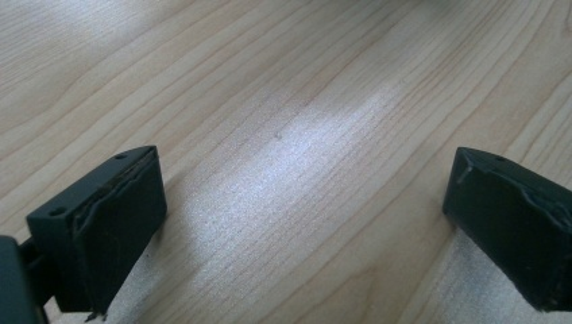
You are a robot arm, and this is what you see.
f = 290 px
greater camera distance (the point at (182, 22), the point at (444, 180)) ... The point at (182, 22)
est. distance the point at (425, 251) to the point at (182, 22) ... 13 cm
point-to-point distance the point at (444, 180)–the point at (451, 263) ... 3 cm
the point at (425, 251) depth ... 9 cm
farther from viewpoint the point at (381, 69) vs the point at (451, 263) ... The point at (381, 69)
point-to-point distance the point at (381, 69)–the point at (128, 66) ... 10 cm
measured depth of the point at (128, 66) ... 12 cm
